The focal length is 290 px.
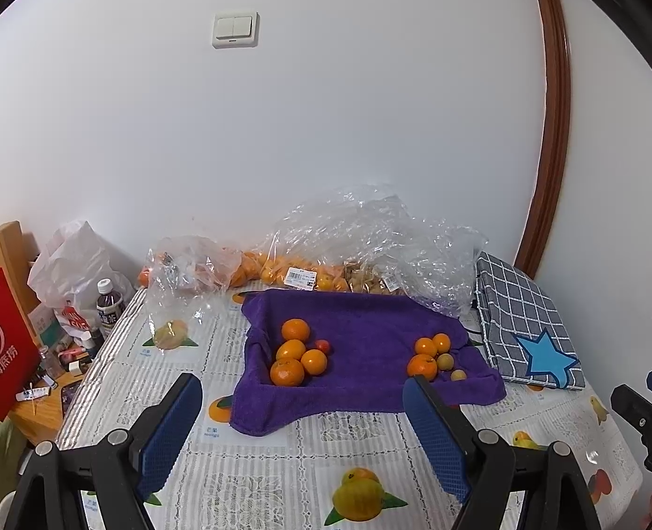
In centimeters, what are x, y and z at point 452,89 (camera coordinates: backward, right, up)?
(-52.8, 29.5, 40.9)

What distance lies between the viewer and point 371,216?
1.933ft

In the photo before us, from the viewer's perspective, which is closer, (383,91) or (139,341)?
(139,341)

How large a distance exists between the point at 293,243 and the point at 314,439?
0.382 meters

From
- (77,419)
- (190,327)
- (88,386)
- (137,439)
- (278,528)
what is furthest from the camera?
(190,327)

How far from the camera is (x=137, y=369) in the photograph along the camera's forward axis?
12.51 inches

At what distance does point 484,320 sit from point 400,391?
276 millimetres

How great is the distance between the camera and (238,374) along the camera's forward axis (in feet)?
1.145

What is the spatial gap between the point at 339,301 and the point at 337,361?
0.125 meters

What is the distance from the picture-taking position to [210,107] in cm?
49.3

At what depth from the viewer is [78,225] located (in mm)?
448

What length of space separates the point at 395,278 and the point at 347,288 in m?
0.094

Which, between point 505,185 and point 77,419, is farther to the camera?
point 505,185

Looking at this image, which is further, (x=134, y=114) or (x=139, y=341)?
(x=134, y=114)

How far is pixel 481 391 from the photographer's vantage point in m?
0.335

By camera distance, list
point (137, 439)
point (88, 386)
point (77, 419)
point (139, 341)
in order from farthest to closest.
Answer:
point (139, 341)
point (88, 386)
point (77, 419)
point (137, 439)

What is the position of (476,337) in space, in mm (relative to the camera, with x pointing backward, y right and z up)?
(-487, 292, -129)

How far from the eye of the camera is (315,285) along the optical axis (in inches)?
21.21

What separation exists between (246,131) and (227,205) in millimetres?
164

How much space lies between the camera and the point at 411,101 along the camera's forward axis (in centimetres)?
53.8

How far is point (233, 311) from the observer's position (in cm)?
46.9

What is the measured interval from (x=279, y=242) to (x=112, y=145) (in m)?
0.457

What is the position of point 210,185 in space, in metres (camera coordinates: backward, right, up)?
(-0.564, -0.240, 0.174)
